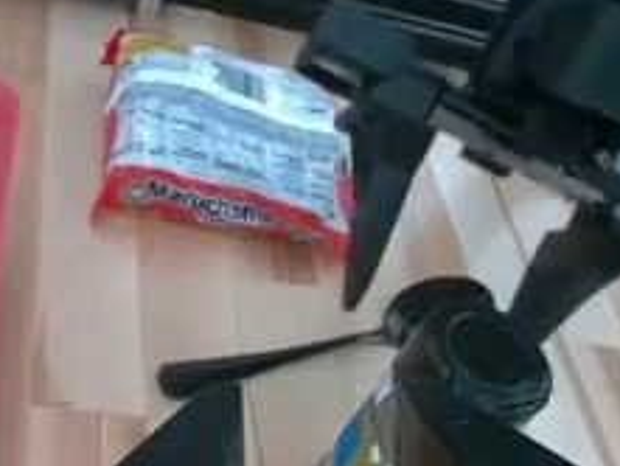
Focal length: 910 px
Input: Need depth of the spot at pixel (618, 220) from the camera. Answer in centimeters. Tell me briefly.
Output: I'd estimate 34.5 centimetres.
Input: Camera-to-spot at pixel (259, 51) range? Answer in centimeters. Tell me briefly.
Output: Somewhere near 54.8 centimetres.
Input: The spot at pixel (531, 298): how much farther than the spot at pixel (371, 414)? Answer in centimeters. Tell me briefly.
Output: Around 5.7 centimetres, I think.
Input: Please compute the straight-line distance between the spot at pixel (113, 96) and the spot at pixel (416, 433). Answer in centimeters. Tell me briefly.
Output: They're about 36.1 centimetres apart.
